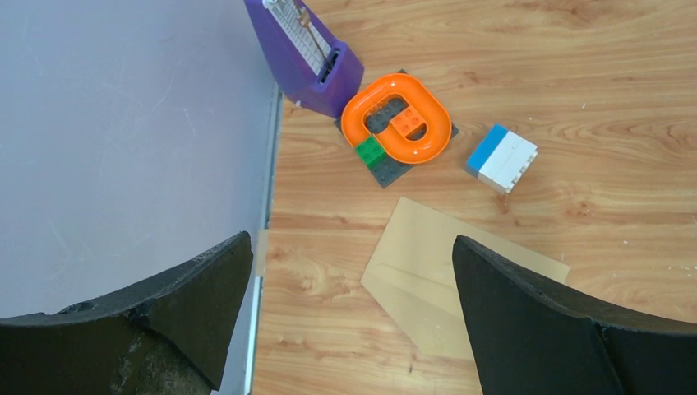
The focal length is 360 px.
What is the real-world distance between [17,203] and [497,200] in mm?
467

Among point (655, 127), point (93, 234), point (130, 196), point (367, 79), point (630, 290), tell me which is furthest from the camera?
point (367, 79)

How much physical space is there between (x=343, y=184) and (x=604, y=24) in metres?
0.41

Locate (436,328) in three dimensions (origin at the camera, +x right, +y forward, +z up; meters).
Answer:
(0.097, 0.421, -0.152)

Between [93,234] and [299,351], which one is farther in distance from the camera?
[299,351]

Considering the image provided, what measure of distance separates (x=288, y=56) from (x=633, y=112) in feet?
1.41

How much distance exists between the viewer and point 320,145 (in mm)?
534

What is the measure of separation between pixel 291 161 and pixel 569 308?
0.49 metres

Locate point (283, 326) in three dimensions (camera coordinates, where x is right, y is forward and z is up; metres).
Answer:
(-0.097, 0.486, -0.172)

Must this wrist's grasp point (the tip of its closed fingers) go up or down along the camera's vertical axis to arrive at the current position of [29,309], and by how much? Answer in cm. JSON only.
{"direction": "down", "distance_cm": 6.3}

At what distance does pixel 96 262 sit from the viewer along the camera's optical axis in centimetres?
31.0

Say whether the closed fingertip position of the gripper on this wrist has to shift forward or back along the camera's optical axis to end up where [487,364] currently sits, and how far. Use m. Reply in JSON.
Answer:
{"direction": "back", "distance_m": 0.039}

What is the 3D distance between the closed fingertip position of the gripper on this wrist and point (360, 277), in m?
0.34

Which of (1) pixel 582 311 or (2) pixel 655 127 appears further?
(2) pixel 655 127

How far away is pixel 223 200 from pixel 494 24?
453mm

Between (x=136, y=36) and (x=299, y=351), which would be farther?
(x=299, y=351)

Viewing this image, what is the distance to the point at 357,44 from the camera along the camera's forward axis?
557 millimetres

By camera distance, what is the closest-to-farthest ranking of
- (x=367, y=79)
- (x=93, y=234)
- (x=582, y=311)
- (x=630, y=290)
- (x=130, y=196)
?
1. (x=582, y=311)
2. (x=93, y=234)
3. (x=130, y=196)
4. (x=630, y=290)
5. (x=367, y=79)

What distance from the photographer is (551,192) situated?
0.43 meters

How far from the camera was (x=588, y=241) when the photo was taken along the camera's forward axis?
41.2 centimetres

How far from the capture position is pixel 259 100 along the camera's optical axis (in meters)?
0.56

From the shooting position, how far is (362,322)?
460 millimetres

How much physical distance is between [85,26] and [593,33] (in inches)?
22.65

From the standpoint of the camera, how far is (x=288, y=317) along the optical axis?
487mm

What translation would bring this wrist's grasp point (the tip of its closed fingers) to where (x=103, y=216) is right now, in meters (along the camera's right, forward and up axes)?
(-0.225, 0.166, 0.003)

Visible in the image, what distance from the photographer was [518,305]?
9.1cm

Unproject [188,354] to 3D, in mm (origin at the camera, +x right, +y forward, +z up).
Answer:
(-44, 93, -40)
